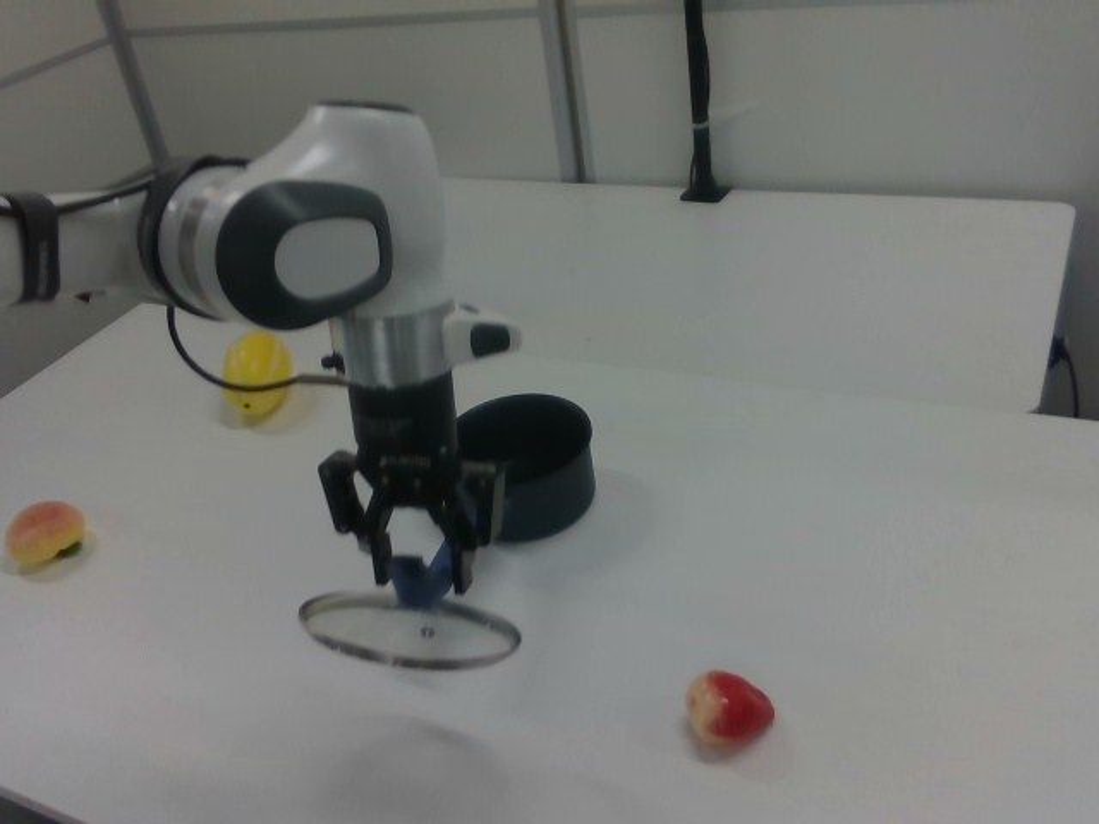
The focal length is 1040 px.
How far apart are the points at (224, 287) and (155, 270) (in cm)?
8.1
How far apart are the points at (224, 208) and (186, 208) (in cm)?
4.0
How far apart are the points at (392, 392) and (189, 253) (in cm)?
17.3
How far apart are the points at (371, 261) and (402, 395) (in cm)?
11.0
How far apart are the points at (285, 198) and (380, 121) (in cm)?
8.4
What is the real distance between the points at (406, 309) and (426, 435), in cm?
9.3
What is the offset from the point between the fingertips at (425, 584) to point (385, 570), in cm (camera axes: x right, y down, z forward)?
-3.0, -1.1, 0.0
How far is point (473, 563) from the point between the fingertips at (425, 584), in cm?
4.8
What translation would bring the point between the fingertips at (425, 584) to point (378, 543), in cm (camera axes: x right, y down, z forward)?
-3.4, -3.3, -1.1
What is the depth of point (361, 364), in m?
0.695
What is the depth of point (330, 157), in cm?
63.0
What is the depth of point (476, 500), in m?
0.746
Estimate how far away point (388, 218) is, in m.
0.656
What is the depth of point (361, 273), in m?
0.633
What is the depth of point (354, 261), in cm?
62.7
